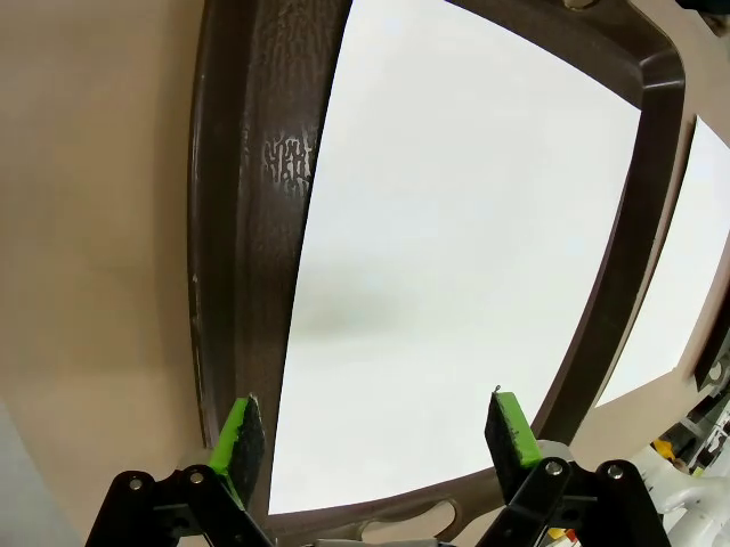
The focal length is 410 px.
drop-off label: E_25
Compared with pixel (66, 62), is the sheet near (456, 262) farther from the camera? Return a boolean.
true
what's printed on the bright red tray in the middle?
the tray is dark brown, not red
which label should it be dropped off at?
E_25
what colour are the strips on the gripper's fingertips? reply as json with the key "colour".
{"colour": "green"}
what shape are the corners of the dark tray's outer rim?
the tray's outer corners are rounded.
How far away does pixel (370, 92) sit from the point where this was shot? Reply in plain English.
That's 6.0 in.
